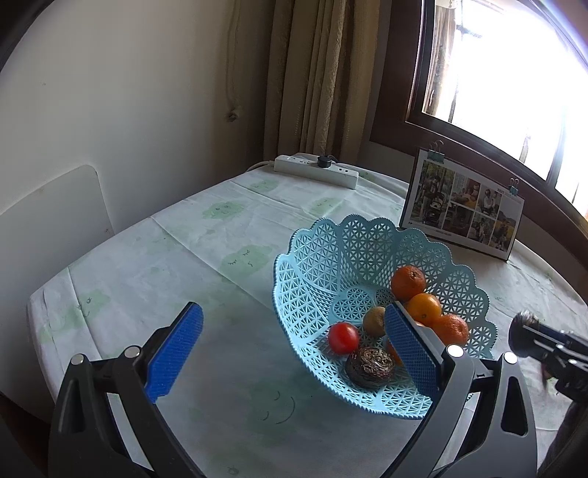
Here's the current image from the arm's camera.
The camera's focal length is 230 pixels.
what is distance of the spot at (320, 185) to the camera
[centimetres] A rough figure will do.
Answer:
45 cm.
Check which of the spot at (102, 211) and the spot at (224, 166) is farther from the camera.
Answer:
The spot at (224, 166).
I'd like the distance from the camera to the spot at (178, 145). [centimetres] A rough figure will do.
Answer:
56 cm.
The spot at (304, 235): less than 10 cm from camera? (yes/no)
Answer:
No.
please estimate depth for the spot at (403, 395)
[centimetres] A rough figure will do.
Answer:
12 cm.
